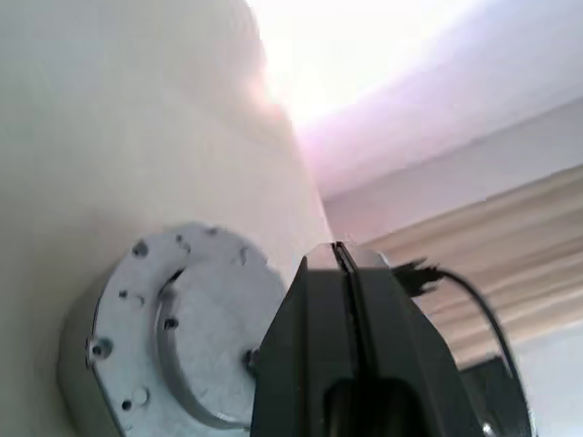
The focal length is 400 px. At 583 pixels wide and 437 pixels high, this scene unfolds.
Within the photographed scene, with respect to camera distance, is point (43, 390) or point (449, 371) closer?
point (449, 371)

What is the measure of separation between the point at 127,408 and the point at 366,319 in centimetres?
9.6

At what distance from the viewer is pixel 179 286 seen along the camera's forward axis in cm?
14.8

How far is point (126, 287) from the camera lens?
138 mm

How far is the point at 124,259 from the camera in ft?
0.47

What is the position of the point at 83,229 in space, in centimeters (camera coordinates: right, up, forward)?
(-8.6, -0.5, 16.3)

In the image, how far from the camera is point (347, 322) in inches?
2.55

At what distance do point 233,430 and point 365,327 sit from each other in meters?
0.11

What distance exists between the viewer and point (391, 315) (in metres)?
0.07

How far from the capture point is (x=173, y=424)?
0.427 ft

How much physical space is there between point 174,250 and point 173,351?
4.2cm

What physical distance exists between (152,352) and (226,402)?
0.03m

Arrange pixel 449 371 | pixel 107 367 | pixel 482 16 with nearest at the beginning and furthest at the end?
pixel 449 371 → pixel 107 367 → pixel 482 16

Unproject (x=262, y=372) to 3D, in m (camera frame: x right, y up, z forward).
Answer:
(-0.005, -0.024, 0.061)

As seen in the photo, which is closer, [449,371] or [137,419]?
[449,371]

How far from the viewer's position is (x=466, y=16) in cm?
94.2

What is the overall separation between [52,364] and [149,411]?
3.8 centimetres

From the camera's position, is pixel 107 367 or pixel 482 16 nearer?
pixel 107 367

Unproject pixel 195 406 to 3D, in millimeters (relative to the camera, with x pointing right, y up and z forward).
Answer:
(-32, -64, 133)

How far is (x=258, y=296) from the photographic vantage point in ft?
0.59

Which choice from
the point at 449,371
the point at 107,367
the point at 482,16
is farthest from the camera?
the point at 482,16

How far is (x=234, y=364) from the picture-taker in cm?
15.1

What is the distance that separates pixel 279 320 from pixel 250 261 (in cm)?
12.1
